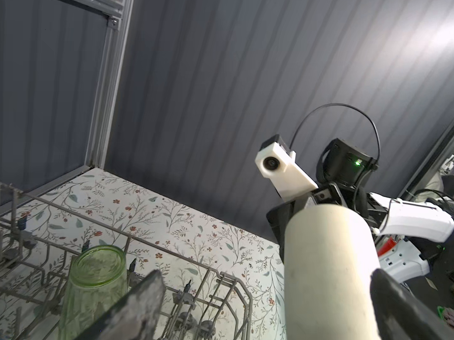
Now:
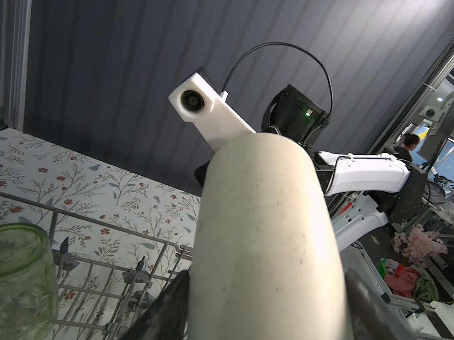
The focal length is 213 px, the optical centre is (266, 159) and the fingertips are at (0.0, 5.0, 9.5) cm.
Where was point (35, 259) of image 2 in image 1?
[116, 275]
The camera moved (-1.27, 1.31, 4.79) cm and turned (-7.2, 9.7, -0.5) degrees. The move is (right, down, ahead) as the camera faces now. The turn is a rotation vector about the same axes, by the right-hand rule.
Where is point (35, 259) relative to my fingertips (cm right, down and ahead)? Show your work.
In image 1: (116, 275)
Lens distortion: small
Corrected for the turn = (116, 275) rotated by (7.2, -9.7, 0.5) degrees = (66, 255)
Shift in x = 66 − 35 = 31 px
Pixels from centre = 66 − 266 = -200 px
Depth = (focal length × move right − pixels from centre × move ahead) / shift = (213 × (-1.27) − (-200) × 4.79) / 31 = (-270.51 − (-958)) / 31 = 687.49 / 31 = 22.2 cm
Right of the camera ≈ -24.2 cm
Down from the camera ≈ 9.8 cm
From the fingertips = (right, down, depth) − fingertips = (-24.2, 9.8, 22.2) − (0.0, 5.0, 9.5) = (-24.2, 4.8, 12.7) cm
Would the fingertips close on that exact spot? no
